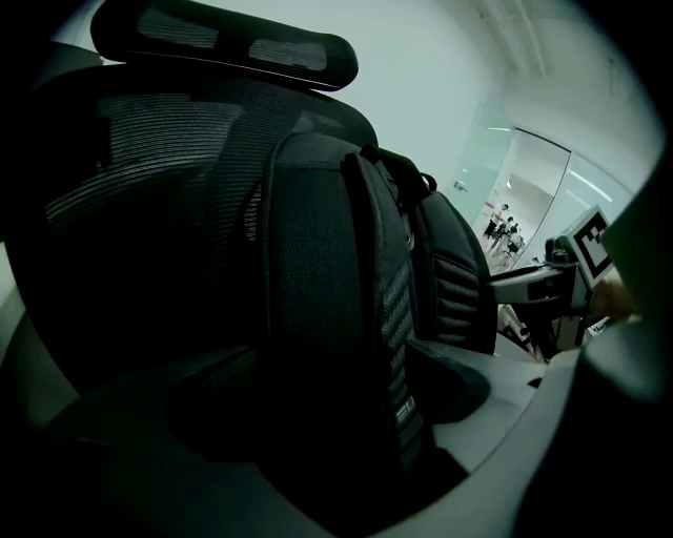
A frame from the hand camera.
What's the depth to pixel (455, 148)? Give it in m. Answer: Its depth is about 1.441 m.
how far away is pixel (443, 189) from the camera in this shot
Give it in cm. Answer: The camera is 177.4 cm from pixel (443, 189).
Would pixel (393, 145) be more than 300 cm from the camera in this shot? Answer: no
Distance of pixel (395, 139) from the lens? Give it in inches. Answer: Pixel (395, 139) sits about 45.5 in away.
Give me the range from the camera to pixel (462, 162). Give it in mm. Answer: Maybe 1593 mm.
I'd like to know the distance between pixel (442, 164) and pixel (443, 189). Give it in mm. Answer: Looks like 356 mm.
